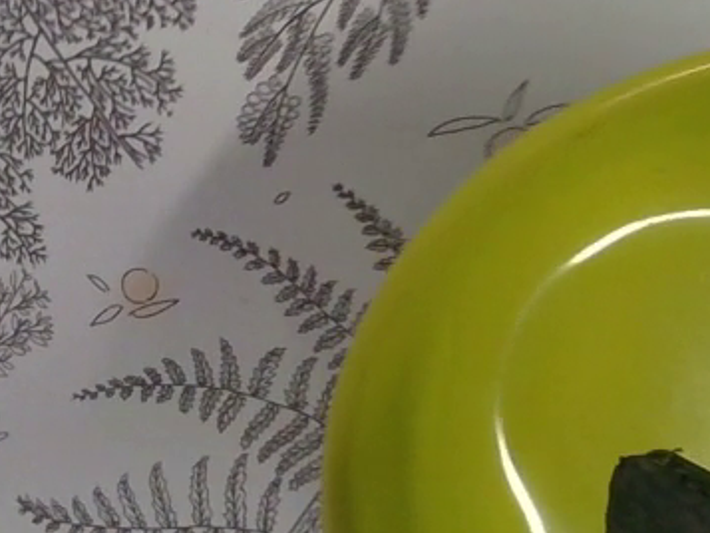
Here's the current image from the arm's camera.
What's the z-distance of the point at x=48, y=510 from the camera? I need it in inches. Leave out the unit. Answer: 7.0
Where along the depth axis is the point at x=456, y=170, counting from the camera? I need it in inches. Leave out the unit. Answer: 6.2
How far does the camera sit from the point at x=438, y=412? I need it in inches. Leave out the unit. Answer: 5.8
